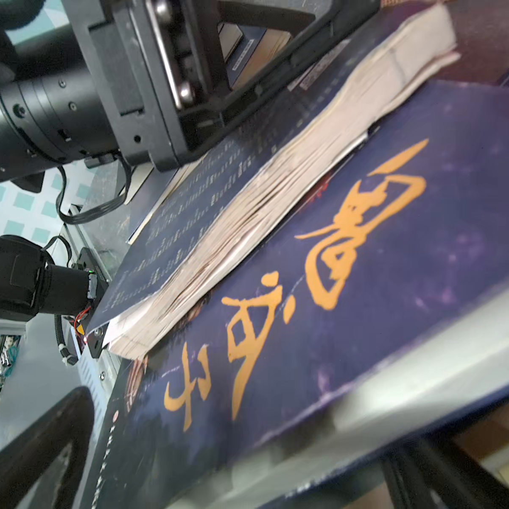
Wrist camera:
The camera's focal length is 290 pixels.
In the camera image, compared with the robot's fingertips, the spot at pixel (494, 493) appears lower.
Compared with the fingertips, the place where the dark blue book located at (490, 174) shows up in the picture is higher.
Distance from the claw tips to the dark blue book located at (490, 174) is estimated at 9.1 centimeters.
